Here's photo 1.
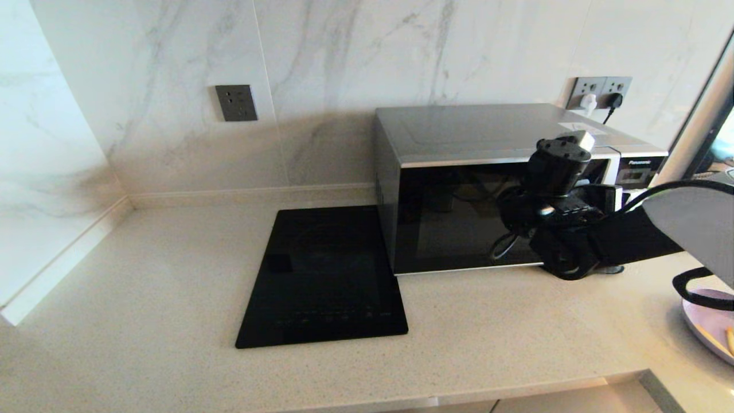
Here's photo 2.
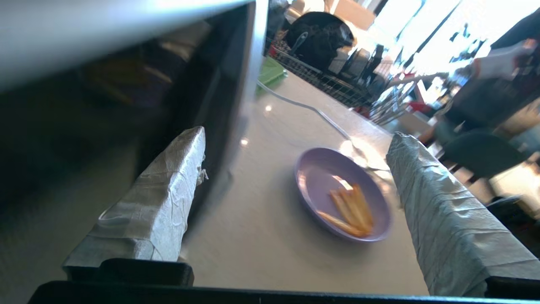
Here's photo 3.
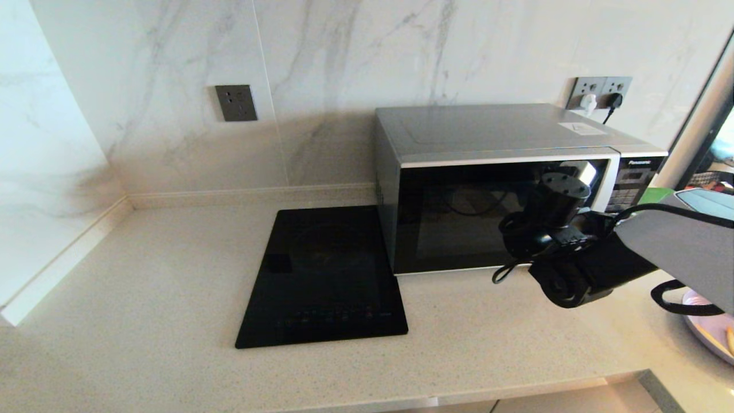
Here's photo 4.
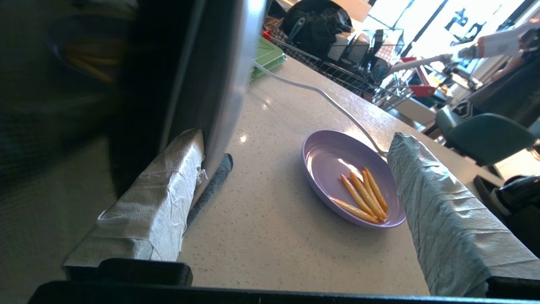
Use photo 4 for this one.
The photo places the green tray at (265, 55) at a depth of 61.5 cm.
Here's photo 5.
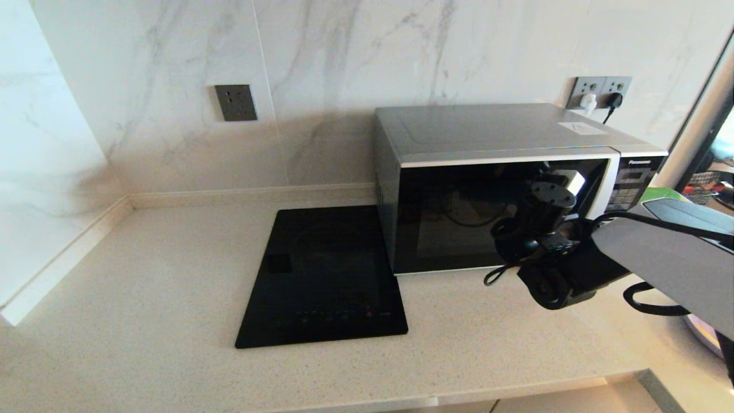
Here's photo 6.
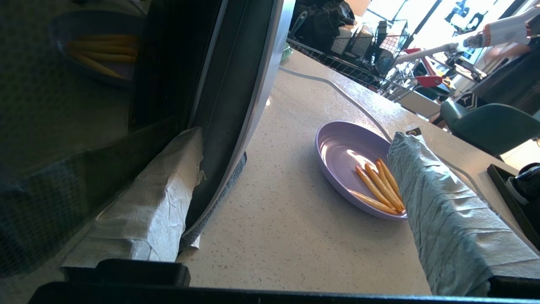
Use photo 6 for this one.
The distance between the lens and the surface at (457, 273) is 7.6 cm.
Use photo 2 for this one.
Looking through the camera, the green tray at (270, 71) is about 66.8 cm away.
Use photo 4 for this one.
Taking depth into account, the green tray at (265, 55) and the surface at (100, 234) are 59.5 cm apart.
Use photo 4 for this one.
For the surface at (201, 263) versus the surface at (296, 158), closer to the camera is the surface at (201, 263).
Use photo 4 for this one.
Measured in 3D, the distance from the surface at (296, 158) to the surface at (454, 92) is 253.9 cm.
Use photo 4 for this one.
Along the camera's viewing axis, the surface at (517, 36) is 108.7 cm out.
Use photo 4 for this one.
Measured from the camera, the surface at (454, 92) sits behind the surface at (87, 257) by 229.2 cm.
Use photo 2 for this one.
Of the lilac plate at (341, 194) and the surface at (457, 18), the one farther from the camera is the surface at (457, 18).
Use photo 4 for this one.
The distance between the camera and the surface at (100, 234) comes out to 7.1 cm.
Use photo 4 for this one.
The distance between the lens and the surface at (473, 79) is 235.3 cm.
